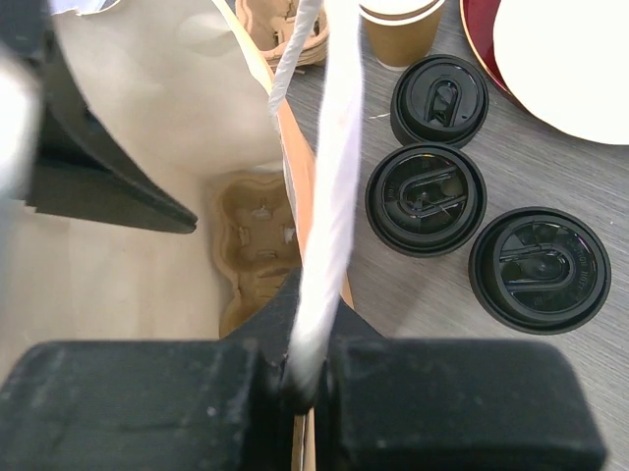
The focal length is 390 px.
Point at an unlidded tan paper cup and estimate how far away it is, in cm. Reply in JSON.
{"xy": [400, 38], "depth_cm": 34.6}
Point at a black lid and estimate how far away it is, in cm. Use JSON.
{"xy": [541, 269], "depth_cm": 25.4}
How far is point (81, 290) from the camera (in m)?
0.203
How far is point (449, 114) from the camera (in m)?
0.351
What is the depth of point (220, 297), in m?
0.340
